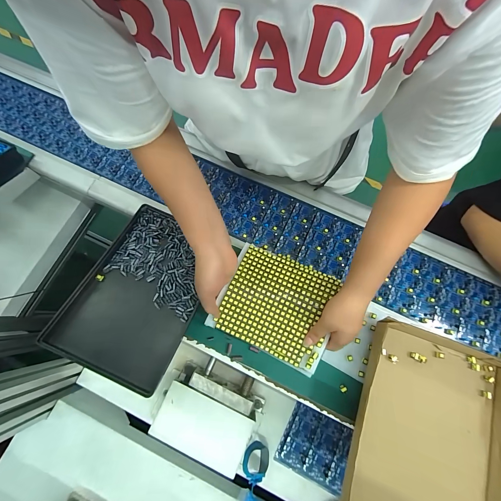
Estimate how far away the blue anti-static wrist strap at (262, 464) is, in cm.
47.3
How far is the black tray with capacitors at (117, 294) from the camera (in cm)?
42.8
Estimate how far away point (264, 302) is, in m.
0.413
